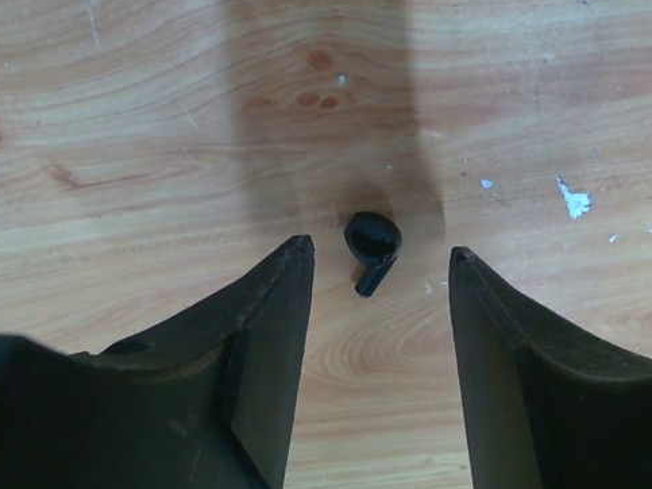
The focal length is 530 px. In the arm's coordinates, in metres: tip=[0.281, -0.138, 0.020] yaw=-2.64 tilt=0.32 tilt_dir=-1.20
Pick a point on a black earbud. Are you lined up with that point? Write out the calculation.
Black earbud: pixel (373, 237)
Spot straight below the gripper: (376, 243)
Error right in the picture: about -0.001 m
Error up in the picture: about 0.002 m
Picture right, in the arm's axes = (cos(yaw), sin(yaw)) = (cos(-2.64), sin(-2.64)) = (-0.877, -0.481)
Picture up, in the arm's axes = (-sin(yaw), cos(yaw)) = (0.481, -0.877)
Move = error right * picture right + error up * picture up = -0.001 * (-0.877, -0.481) + 0.002 * (0.481, -0.877) = (0.002, -0.001) m
Target = tip + move = (0.281, -0.138) + (0.002, -0.001) = (0.283, -0.139) m
Length of the move = sqrt(0.002^2 + (-0.001)^2) = 0.002 m
Lined up (within 0.02 m)? 0.002 < 0.02, so yes
